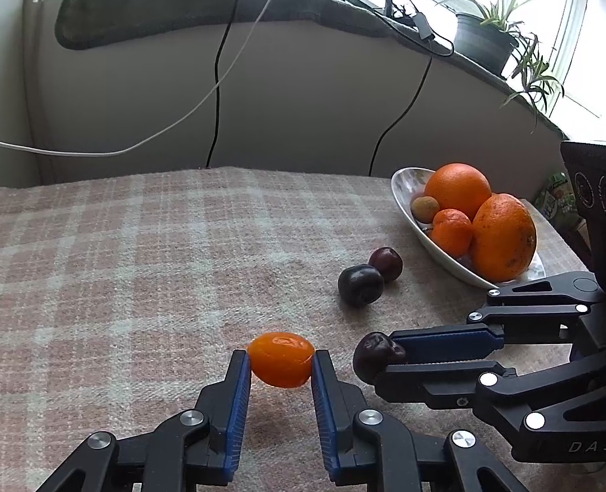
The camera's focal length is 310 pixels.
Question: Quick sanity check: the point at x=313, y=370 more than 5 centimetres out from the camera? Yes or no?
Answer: yes

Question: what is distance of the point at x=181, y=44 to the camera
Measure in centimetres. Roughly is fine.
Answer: 28 centimetres

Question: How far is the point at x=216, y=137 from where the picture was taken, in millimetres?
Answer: 365 millimetres

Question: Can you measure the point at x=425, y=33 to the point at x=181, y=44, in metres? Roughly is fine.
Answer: 0.33 metres

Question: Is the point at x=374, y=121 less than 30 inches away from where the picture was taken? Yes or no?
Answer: yes

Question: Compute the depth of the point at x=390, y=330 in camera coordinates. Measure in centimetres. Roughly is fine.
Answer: 18 centimetres

